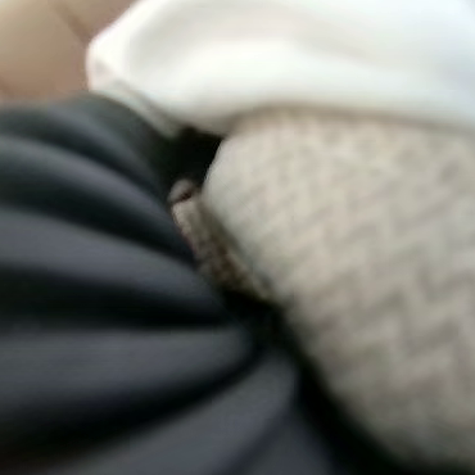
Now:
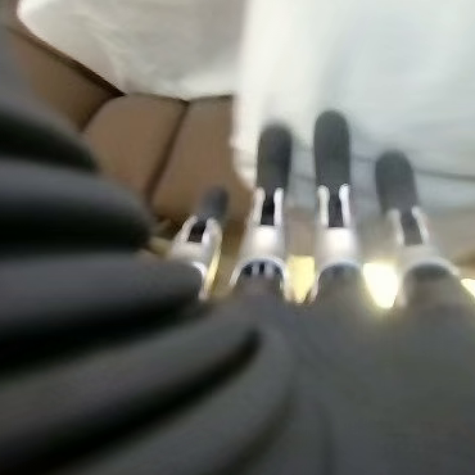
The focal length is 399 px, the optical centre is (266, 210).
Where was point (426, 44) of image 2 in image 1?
out of view
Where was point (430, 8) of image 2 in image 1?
out of view
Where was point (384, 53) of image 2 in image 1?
out of view
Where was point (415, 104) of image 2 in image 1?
out of view
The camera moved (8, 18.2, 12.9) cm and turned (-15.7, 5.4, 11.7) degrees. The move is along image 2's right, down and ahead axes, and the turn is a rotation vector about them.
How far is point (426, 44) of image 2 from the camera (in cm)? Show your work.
Match in image 1: out of view, so can't triangulate
Depth ≈ 11.8 cm
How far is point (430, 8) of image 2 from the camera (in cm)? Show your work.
Match in image 1: out of view, so can't triangulate
Depth ≈ 11.6 cm
